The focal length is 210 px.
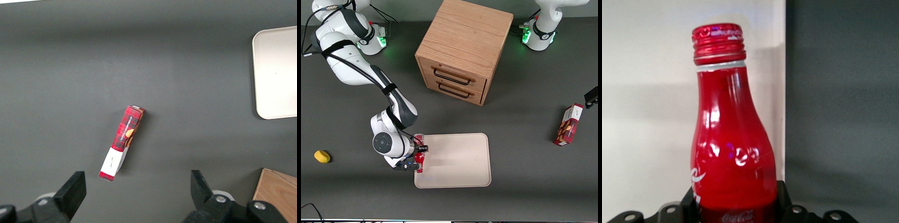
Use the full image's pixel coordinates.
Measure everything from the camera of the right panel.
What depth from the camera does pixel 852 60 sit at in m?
0.166

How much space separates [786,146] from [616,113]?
0.550ft

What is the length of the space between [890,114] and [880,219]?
3.78 inches

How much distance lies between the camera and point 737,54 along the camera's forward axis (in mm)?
113

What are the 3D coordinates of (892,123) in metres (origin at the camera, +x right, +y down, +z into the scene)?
(0.114, 0.010, 0.169)

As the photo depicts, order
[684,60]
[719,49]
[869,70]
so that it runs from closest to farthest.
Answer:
1. [719,49]
2. [869,70]
3. [684,60]

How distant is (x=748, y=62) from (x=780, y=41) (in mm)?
31

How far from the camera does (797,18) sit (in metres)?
0.167

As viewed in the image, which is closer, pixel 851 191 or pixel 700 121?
pixel 700 121

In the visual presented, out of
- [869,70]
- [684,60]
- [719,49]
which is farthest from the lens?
[684,60]

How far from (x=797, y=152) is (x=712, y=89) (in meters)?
0.106

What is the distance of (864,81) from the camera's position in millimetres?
167

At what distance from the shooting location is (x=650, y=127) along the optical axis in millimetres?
203

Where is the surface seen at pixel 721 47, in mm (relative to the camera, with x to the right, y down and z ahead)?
(-15, -33, 110)

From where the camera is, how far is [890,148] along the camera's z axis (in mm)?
172

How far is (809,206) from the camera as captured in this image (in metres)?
0.193

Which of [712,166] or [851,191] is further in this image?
[851,191]

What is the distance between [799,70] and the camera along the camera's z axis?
0.569ft

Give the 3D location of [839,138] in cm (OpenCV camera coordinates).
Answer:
(7.5, 2.3, 17.8)

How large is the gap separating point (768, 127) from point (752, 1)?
102 mm

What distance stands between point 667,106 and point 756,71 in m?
0.089

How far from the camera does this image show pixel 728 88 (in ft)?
0.371

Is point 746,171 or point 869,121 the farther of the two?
point 869,121
